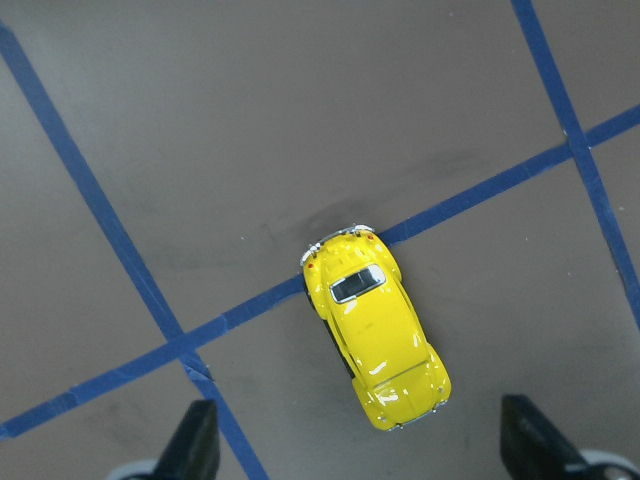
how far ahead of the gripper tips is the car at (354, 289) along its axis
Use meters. 0.063 meters
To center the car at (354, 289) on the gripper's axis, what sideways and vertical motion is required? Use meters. 0.003 meters to the right; 0.028 meters up
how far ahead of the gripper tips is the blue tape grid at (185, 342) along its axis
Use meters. 0.086 meters
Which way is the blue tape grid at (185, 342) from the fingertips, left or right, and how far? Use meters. 0.084 meters to the left
